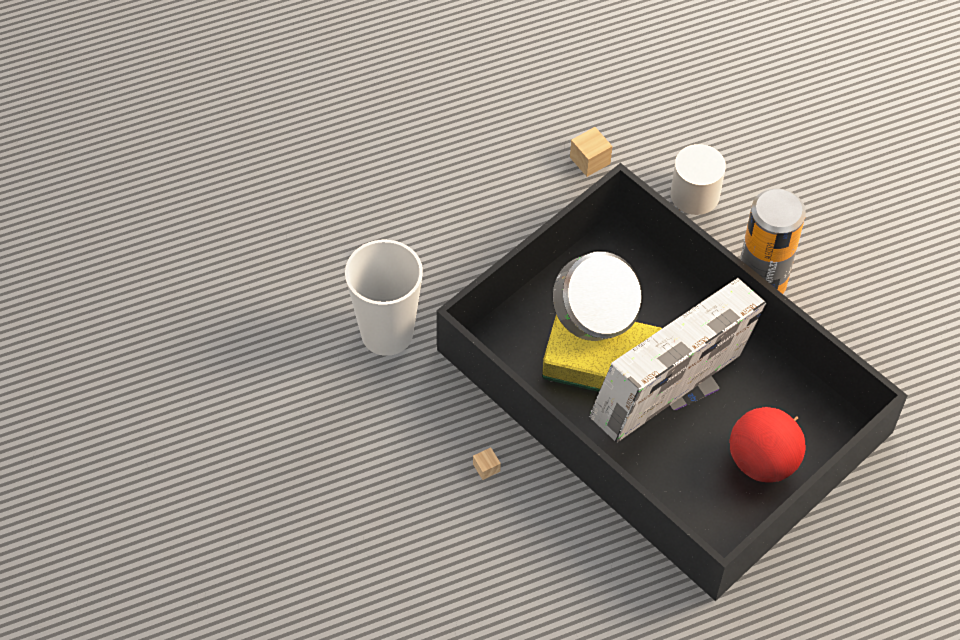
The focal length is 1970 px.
Looking through the camera, the block at x=486, y=463 is about 1.9 m away.
A straight line from the can at x=597, y=296 to the block at x=486, y=463 would be 0.2 m long.
The camera is separated from the cylinder at x=697, y=179 by 2.0 m.
The cylinder at x=697, y=179 and point x=647, y=494 sit about 0.4 m from each other.
